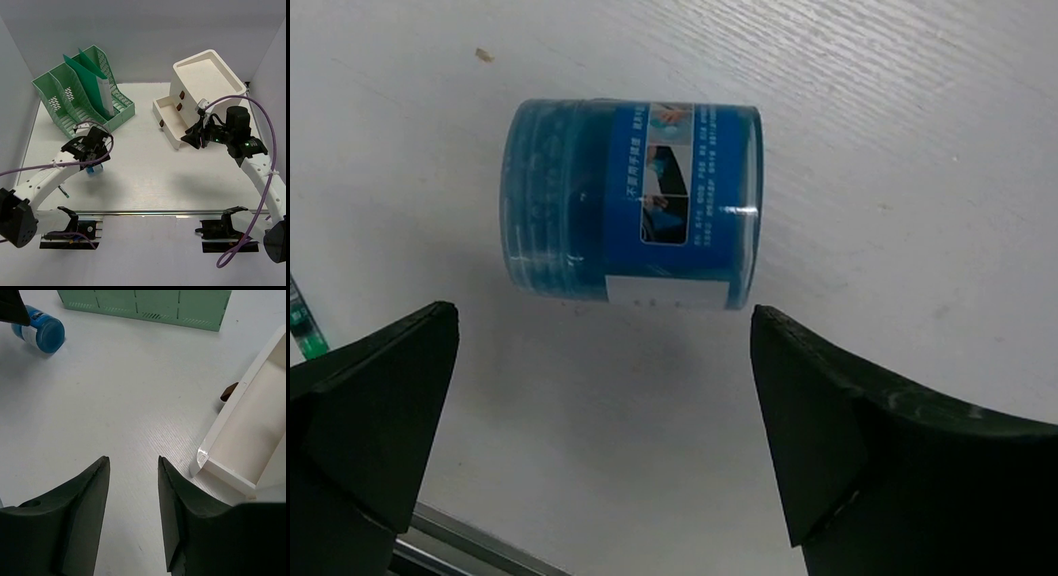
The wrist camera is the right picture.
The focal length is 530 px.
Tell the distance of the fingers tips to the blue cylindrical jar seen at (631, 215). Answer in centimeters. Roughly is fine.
3 centimeters
